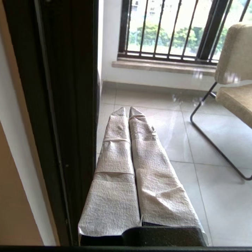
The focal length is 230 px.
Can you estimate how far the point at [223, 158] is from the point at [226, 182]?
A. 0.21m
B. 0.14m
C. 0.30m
A. 0.21m
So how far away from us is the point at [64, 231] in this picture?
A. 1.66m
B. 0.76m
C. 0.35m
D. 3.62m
B. 0.76m
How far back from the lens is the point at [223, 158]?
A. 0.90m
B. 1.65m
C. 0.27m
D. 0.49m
B. 1.65m
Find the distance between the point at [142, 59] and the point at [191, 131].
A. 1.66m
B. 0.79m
B. 0.79m
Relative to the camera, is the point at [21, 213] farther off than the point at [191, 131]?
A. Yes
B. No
B. No
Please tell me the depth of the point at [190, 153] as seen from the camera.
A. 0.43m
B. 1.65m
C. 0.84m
B. 1.65m
